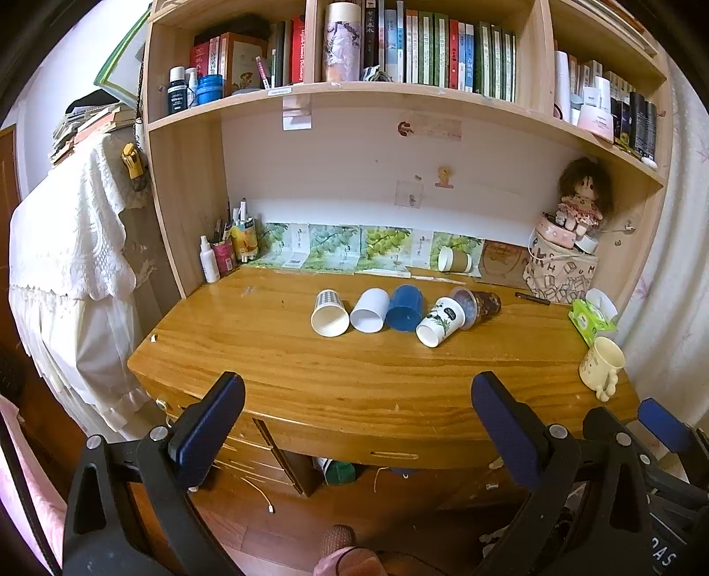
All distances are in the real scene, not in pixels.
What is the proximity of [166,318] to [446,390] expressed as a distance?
0.64 m

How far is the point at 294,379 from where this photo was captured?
0.44m

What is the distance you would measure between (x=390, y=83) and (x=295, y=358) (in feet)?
1.61

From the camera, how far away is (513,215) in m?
0.67

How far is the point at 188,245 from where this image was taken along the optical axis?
0.61 metres

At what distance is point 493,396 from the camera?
0.09 meters

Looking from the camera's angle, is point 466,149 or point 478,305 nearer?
point 478,305

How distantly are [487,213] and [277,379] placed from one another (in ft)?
2.22

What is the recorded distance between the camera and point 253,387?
421 mm

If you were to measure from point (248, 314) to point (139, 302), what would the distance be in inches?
12.74

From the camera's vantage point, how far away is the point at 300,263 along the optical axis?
2.573 ft

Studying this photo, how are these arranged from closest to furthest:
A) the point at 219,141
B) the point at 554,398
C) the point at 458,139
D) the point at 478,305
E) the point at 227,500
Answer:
the point at 554,398
the point at 478,305
the point at 458,139
the point at 219,141
the point at 227,500

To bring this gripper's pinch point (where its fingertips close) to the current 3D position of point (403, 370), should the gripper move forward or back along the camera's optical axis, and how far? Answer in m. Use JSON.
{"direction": "forward", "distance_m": 0.334}

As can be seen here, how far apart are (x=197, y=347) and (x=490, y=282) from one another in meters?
0.77

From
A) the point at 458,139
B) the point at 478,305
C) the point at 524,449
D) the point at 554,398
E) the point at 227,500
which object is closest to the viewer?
the point at 524,449

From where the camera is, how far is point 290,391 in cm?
42.1

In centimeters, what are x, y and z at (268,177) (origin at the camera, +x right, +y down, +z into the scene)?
(-25.5, -34.6, 71.8)

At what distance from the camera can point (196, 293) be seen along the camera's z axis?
0.65 meters

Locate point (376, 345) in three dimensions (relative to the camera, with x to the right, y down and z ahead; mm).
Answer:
(41, 96, 515)

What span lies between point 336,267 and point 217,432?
0.70 metres

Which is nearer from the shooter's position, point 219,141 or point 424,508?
point 219,141

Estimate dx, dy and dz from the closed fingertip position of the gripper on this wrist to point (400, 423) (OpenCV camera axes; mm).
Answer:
(68, 158, 245)

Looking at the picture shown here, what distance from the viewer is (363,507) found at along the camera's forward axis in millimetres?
792

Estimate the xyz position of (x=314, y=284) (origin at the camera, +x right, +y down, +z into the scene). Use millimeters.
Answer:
(-105, -29, 690)

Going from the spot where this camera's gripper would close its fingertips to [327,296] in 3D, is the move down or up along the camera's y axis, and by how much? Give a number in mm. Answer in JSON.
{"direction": "up", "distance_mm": 34}

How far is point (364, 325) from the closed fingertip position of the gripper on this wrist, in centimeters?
41.3

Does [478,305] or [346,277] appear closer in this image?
[478,305]
